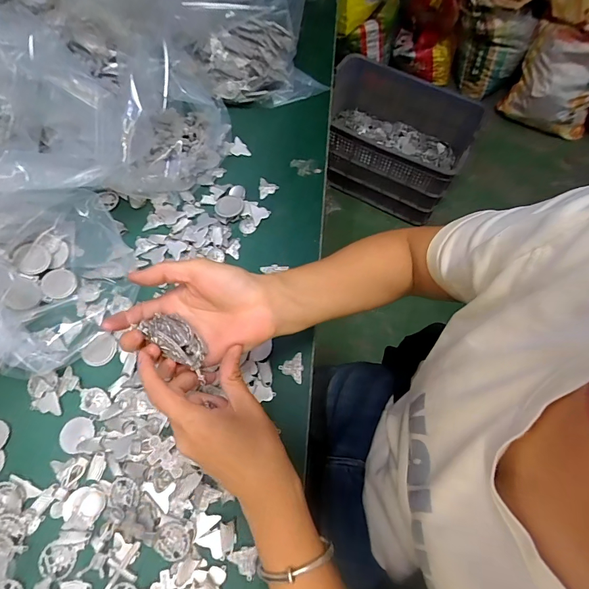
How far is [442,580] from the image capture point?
0.243 metres

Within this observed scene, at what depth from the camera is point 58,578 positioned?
358 millimetres

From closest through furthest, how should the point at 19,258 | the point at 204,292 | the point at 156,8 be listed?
the point at 204,292
the point at 19,258
the point at 156,8

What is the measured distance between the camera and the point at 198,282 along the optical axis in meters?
0.294

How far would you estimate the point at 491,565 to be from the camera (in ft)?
0.717

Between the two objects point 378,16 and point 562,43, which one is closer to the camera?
point 562,43

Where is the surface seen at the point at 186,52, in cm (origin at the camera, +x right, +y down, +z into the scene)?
(-18.0, -40.2, 62.4)

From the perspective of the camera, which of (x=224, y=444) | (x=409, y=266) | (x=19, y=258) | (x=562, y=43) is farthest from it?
(x=562, y=43)

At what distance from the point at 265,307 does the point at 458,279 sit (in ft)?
0.554

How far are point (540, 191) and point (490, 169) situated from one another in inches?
9.09

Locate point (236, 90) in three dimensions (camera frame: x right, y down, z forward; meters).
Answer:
(-0.089, -0.316, 0.580)

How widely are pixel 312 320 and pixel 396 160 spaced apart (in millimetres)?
1010

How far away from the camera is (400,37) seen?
60.96 inches

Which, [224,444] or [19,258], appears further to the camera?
[19,258]

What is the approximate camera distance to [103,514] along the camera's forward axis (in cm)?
37.9

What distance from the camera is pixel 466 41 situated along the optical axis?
149.5cm

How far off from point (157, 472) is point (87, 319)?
20.4 centimetres

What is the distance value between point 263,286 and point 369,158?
1.069 m

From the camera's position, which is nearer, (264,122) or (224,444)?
(224,444)

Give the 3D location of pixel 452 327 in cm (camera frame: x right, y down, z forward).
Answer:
(13.9, 2.9, 33.0)

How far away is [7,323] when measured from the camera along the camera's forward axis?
41.3 cm

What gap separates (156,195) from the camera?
1.723 ft

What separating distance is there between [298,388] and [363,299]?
0.135m
